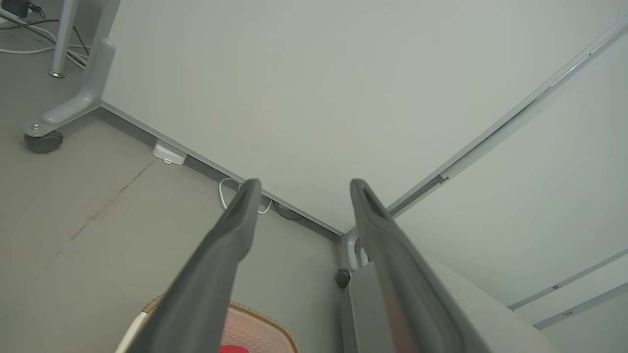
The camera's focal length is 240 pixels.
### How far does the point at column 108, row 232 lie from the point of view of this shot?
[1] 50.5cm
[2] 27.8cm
1

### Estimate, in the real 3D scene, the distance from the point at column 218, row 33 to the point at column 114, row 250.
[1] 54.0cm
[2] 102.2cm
1

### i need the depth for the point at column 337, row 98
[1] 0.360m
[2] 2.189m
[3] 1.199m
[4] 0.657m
4

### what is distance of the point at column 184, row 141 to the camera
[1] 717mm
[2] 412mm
1

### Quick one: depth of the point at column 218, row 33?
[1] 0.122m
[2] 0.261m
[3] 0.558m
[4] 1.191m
3

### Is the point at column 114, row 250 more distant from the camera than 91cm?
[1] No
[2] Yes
1

